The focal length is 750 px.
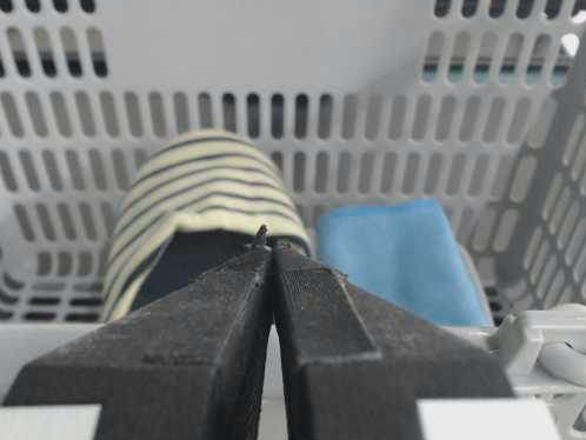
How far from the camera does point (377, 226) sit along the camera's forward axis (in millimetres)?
440

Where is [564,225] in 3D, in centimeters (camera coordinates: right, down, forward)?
(16.9, 0.3, 46.6)

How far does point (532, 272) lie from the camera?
1.678ft

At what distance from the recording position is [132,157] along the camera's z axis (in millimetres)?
488

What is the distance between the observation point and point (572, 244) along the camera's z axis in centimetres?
45.0

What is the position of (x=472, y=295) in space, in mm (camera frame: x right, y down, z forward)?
(91, 39, 380)

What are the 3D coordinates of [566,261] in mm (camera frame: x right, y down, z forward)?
(166, 25, 456)

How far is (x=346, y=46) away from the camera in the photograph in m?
0.439

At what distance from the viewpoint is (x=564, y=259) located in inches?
18.05

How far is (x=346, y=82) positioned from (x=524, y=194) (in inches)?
6.19

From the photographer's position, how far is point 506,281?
1.782 feet

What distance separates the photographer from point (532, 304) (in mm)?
503

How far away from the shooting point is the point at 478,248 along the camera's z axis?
554 mm
